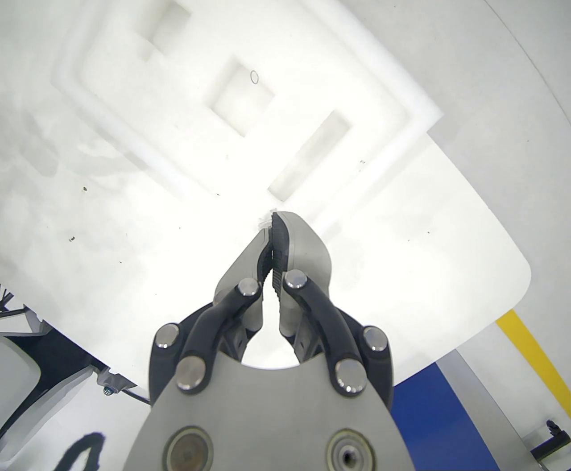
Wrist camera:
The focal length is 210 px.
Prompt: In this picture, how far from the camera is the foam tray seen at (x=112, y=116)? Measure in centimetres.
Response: 20 centimetres

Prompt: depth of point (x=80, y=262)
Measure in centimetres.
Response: 30 centimetres

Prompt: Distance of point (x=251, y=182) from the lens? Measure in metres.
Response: 0.21 metres

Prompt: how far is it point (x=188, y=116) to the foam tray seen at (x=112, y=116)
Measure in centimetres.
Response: 8 centimetres

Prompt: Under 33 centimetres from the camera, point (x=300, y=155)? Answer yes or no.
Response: yes

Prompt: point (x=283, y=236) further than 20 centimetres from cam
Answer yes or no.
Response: no

